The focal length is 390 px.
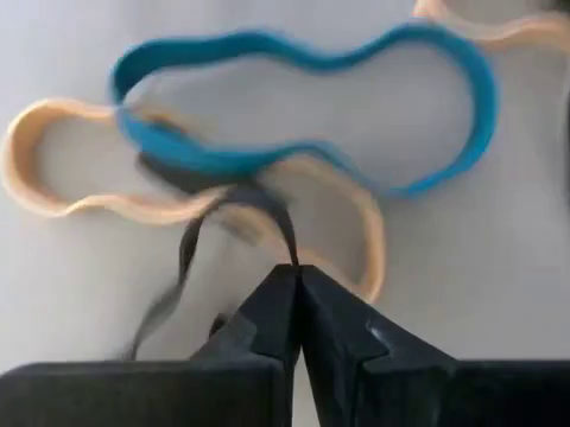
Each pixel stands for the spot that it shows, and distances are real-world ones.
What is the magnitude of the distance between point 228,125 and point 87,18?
7.8 centimetres

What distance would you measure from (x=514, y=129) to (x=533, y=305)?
0.071 meters

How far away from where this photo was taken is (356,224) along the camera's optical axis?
156 mm

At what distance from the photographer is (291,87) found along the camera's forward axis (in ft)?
0.523

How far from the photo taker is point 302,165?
150 mm

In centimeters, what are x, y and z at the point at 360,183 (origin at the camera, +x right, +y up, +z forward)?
(2.9, 1.2, 15.4)

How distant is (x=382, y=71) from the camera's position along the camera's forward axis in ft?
0.530

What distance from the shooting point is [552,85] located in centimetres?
16.4

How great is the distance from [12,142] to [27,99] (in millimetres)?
23

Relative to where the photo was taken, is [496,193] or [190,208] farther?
[496,193]

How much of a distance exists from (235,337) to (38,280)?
0.410 feet

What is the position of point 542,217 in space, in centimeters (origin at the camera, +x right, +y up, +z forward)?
(10.2, -0.2, 15.9)

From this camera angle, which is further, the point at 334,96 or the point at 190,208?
the point at 334,96

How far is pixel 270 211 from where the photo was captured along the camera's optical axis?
0.152 meters

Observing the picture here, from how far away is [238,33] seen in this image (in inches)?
5.97

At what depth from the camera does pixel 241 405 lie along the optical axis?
0.035m
